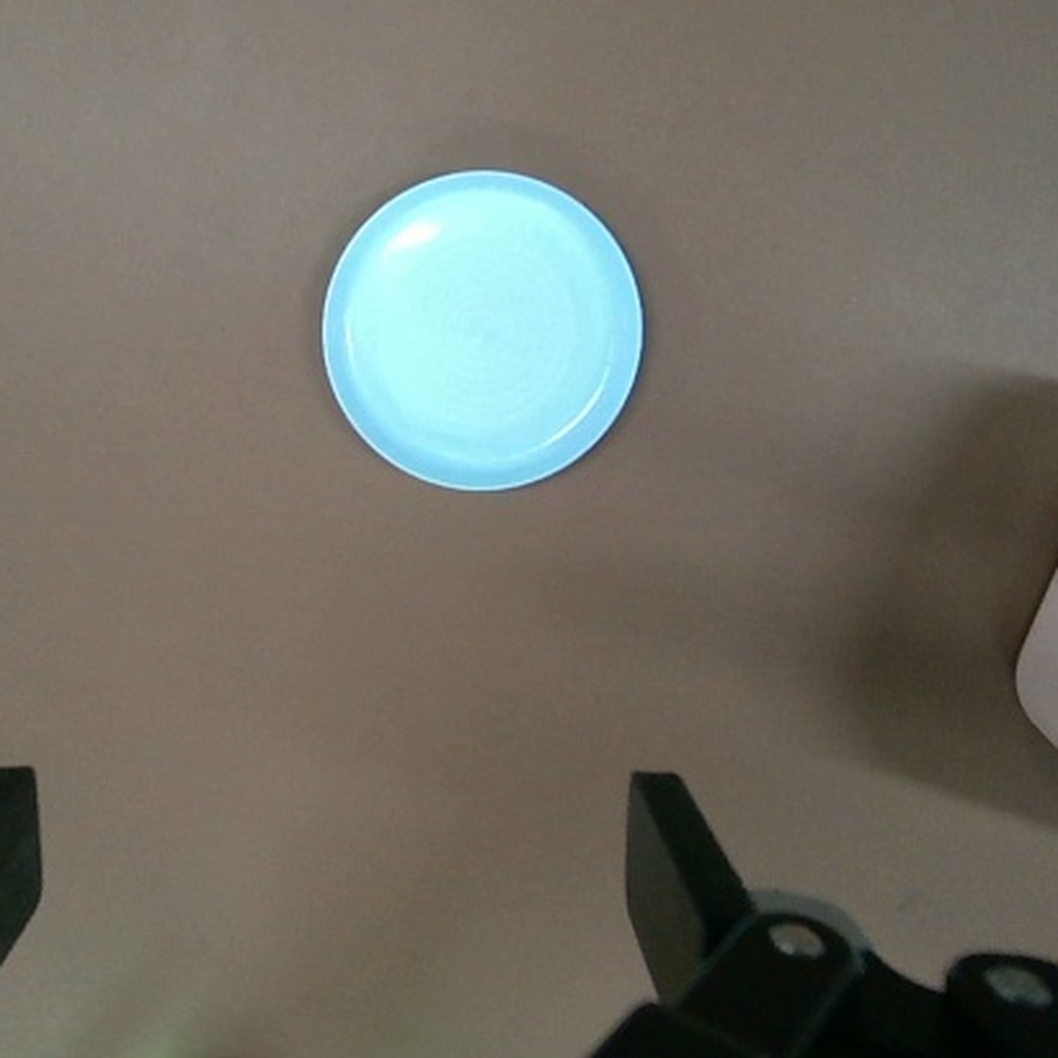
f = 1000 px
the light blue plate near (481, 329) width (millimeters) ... 187
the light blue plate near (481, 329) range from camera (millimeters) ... 595
